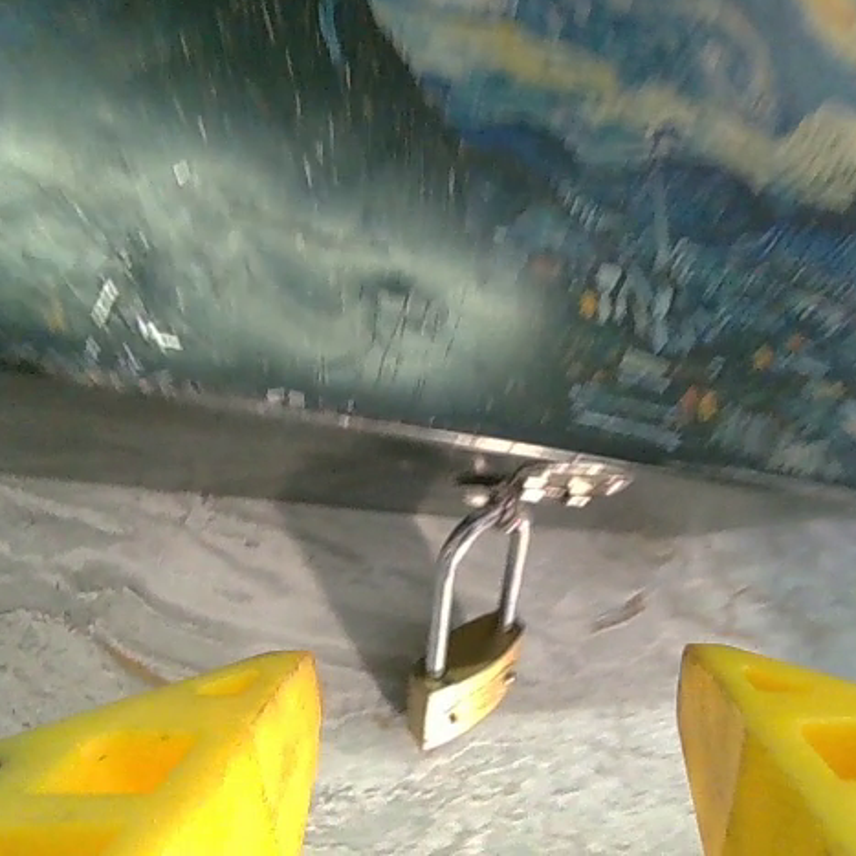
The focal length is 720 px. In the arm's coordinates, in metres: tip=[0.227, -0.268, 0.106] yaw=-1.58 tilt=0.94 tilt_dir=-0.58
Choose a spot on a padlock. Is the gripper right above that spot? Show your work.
Padlock: pixel (462, 680)
Where the gripper would land: (475, 686)
Gap right in the picture ≈ 0.037 m
Gap up in the picture ≈ -0.003 m
Picture right, in the arm's axes = (cos(yaw), sin(yaw)) = (cos(-1.58), sin(-1.58)) = (-0.009, -1.000)
Picture up, in the arm's axes = (-sin(yaw), cos(yaw)) = (1.000, -0.009)
Move = gap right * picture right + gap up * picture up = 0.037 * (-0.009, -1.000) + (-0.003) * (1.000, -0.009) = (-0.003, -0.037) m
Target = tip + move = (0.227, -0.268) + (-0.003, -0.037) = (0.224, -0.305) m
Distance to move = sqrt((-0.003)^2 + (-0.037)^2) = 0.037 m
Lined up (within 0.02 m)? 0.037 >= 0.02, so no
